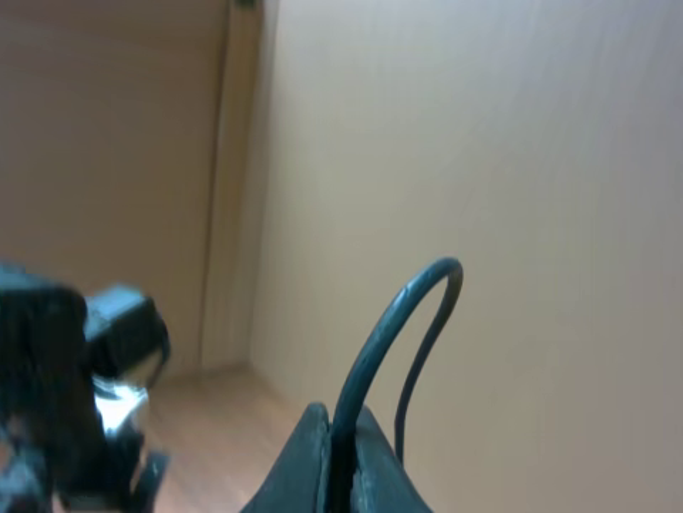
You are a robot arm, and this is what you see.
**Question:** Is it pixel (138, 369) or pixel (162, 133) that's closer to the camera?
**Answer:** pixel (138, 369)

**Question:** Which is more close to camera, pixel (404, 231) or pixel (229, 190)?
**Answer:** pixel (404, 231)

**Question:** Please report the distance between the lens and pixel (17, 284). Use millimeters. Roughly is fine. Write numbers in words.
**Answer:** two hundred eighty-six millimetres

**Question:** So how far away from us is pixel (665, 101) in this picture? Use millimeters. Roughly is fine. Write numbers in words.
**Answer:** four hundred twenty-four millimetres

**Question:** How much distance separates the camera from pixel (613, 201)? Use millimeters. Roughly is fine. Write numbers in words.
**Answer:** four hundred sixty millimetres

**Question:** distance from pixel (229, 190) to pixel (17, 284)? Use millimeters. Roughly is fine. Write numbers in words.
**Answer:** six hundred twenty-nine millimetres

